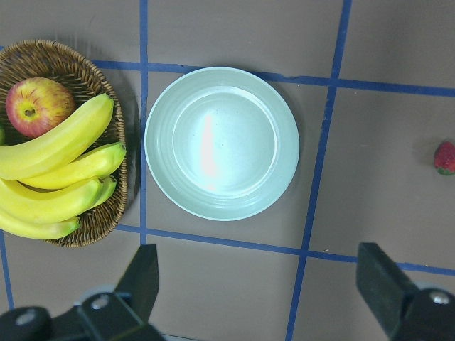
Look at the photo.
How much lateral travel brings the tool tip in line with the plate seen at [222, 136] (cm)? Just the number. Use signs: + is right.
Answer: -3.2
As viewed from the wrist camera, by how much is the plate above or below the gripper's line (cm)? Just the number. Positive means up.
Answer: 2.4
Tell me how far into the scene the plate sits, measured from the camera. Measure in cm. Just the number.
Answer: 43.1
